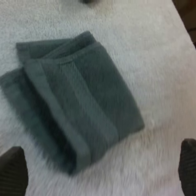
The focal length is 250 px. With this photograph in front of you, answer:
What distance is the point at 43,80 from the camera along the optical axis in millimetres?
275

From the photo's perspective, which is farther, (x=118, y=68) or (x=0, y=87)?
(x=118, y=68)

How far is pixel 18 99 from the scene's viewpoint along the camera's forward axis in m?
0.255

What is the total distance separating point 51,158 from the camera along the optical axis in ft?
0.839

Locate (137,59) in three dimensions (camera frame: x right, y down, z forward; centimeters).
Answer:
(6.4, -6.3, 40.3)

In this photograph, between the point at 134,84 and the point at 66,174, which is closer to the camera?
the point at 66,174

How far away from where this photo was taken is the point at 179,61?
47.7 centimetres

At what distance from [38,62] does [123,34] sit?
17.5 centimetres

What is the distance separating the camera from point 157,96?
402 mm

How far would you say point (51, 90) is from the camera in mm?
277

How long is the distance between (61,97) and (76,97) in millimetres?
21

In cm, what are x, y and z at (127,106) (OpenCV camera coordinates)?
(4.0, 1.2, 34.2)

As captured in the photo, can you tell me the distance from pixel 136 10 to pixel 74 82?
22.1cm

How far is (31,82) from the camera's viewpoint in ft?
0.876

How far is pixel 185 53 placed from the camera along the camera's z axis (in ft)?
1.645

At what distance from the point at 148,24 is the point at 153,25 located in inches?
0.62

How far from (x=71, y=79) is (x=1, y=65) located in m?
0.080

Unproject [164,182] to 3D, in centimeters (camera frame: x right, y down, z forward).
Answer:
(9.1, 11.6, 34.4)

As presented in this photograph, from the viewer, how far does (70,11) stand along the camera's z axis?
1.137 ft

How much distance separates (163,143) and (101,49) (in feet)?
0.541
